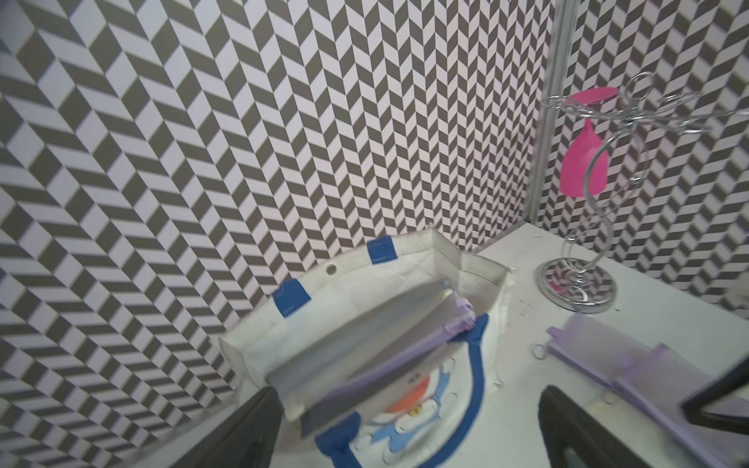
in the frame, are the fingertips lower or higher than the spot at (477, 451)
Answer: higher
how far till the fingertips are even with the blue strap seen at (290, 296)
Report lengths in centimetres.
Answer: 22.6 cm
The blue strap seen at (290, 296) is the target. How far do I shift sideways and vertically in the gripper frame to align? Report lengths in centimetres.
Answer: left by 13.4 cm, down by 13.6 cm
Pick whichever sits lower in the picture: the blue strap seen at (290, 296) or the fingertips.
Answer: the fingertips
